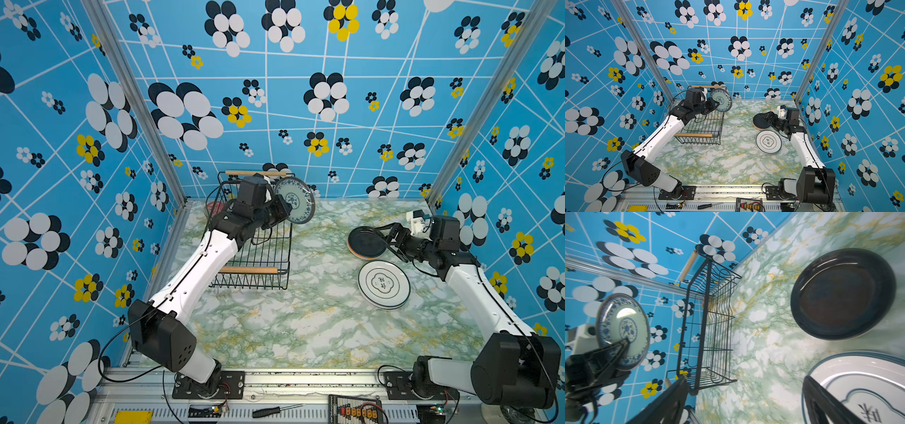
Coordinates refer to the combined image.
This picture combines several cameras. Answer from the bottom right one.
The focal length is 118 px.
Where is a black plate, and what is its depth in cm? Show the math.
Location: (842, 294)
Endpoints: (816, 259), (870, 329)
Size in the image = √((870 - 816)² + (329 - 259)²) = 88 px
Physical size ≈ 14.4 cm
Distance = focal length · physical size / size in the image = 118 · 14.4 / 88 = 19.3 cm
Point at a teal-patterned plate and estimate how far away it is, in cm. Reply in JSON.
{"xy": [623, 329], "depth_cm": 26.5}
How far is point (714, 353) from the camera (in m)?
0.615
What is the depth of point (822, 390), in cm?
6.9
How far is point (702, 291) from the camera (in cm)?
88.2
